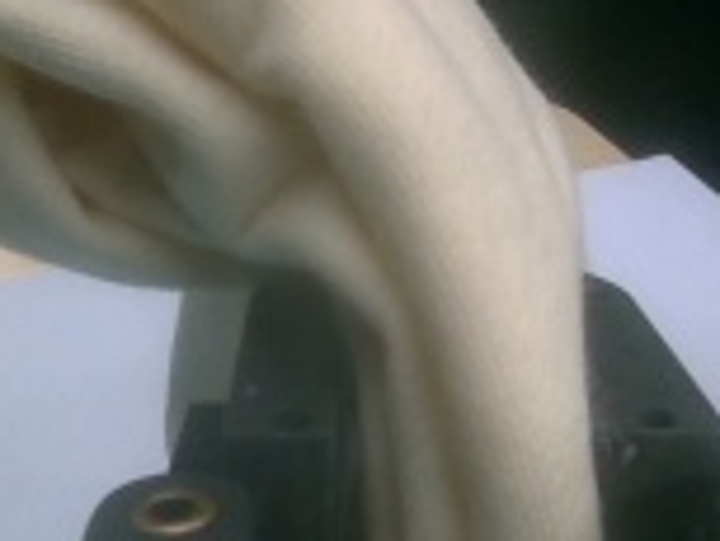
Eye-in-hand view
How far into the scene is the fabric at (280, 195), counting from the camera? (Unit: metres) 0.086m.
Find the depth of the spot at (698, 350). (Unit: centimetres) 56.5cm.
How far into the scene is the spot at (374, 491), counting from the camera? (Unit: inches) 3.3in.
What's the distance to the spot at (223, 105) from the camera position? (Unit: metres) 0.083m.
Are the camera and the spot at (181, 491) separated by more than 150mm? No.
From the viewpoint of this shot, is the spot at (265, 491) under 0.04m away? No.
